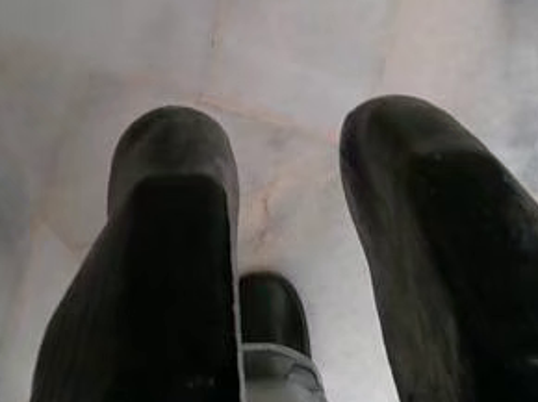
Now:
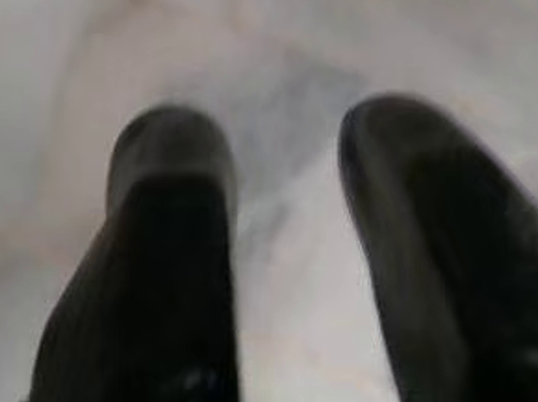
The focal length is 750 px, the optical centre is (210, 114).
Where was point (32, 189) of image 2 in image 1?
[377, 88]
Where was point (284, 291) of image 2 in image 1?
out of view
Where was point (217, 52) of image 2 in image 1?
out of view
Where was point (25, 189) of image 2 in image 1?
[369, 89]
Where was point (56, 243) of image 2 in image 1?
hidden
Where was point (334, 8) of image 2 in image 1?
out of view
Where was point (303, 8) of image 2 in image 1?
out of view
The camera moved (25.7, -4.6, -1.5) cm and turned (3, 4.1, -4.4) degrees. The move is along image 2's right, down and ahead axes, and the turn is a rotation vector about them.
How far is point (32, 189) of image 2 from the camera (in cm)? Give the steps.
Same point in image 1: (377, 88)
Lens distortion: small
Corrected for the turn = (377, 88) rotated by (-3, -4.1, 4.4) degrees = (321, 138)
Shift in x = 321 - 32 = 289 px
Pixels from centre = 321 - 210 = 111 px
Depth = (focal length * move right - pixels from centre * move ahead) / shift = (750 * 25.7 - 111 * (-1.5)) / 289 = (19275 - (-166.5)) / 289 = 19441.5 / 289 = 67.3 cm
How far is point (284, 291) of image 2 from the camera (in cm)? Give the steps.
Same point in image 1: out of view, so can't triangulate
Estimated depth: about 65.9 cm
